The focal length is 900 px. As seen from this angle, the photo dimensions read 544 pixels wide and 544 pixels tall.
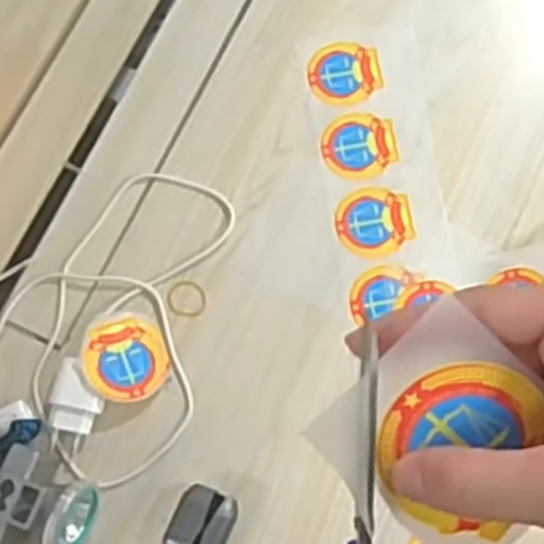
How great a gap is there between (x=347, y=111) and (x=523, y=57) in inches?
6.84

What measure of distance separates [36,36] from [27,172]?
137 mm

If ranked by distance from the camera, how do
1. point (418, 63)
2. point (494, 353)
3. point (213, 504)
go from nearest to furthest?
point (494, 353), point (213, 504), point (418, 63)

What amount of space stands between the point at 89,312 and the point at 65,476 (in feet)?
0.44

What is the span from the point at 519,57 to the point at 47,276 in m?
0.47

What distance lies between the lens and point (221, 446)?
0.75 meters

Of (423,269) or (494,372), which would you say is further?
(423,269)

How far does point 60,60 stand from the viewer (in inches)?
33.35

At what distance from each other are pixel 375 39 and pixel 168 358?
1.143 ft

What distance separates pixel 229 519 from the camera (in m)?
0.71

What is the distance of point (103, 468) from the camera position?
2.435 ft

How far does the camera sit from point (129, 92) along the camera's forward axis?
0.84m

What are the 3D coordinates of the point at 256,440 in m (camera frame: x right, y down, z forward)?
(-0.013, 0.138, 0.746)

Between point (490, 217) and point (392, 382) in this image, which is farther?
point (490, 217)

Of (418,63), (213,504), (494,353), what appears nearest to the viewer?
(494,353)

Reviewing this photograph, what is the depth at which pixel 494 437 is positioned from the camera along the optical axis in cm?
31.3

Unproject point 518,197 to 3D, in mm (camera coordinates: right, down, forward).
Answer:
(218, -65, 782)

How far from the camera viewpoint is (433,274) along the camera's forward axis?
2.517 feet

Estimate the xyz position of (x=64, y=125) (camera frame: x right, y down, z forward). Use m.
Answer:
(-0.191, -0.135, 0.832)

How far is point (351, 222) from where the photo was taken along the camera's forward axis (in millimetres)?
780

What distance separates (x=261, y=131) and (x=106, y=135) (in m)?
0.14

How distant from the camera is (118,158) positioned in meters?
0.81

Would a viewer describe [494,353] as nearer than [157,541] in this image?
Yes
